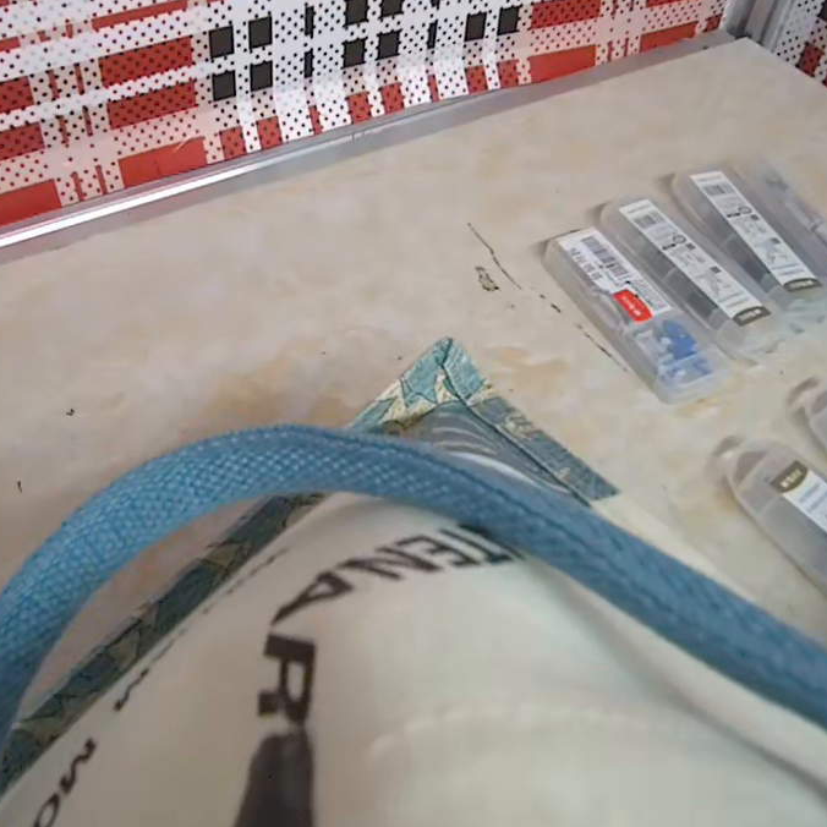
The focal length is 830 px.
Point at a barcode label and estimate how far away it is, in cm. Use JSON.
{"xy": [651, 220], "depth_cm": 55.1}
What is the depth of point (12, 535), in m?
0.41
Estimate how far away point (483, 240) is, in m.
0.56
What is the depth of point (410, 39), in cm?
66.3
